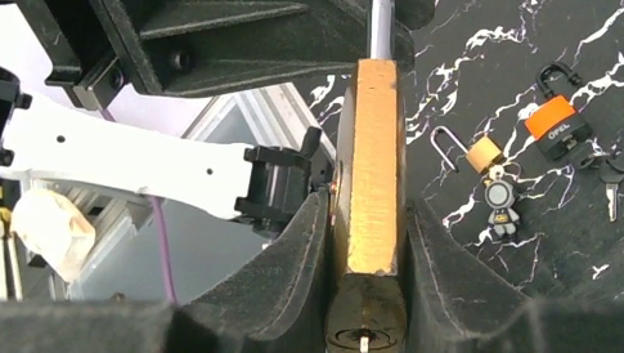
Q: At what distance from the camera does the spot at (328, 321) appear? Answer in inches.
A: 4.2 inches, roughly.
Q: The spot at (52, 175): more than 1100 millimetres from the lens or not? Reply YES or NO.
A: NO.
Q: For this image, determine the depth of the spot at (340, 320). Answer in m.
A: The spot at (340, 320) sits about 0.107 metres away.
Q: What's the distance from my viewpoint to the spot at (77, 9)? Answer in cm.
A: The depth is 16.1 centimetres.
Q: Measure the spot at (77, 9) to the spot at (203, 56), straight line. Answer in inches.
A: 1.5 inches
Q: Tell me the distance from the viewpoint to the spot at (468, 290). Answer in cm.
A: Roughly 8.3 centimetres from the viewpoint.
